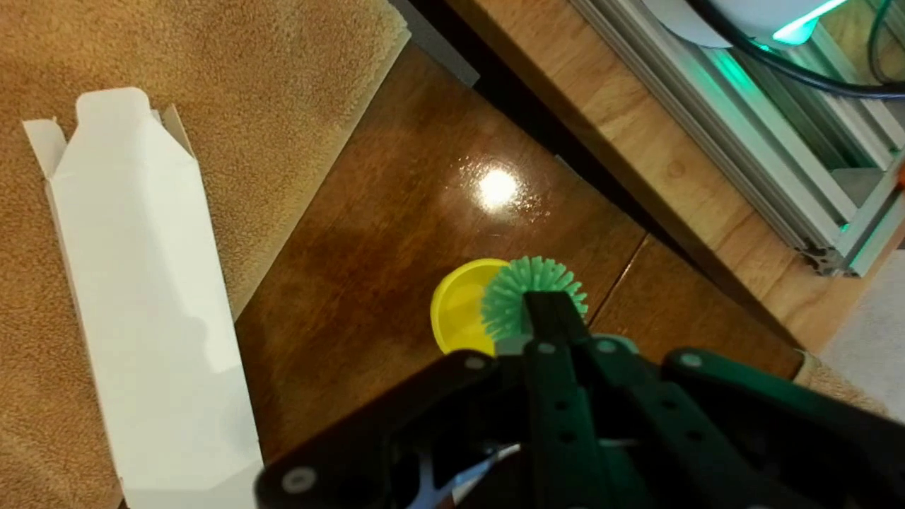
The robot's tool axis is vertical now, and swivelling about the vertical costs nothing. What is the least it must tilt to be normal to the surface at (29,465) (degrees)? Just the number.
17

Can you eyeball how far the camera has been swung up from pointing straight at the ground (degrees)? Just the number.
15

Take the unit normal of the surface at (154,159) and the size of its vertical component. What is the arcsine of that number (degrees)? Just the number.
85

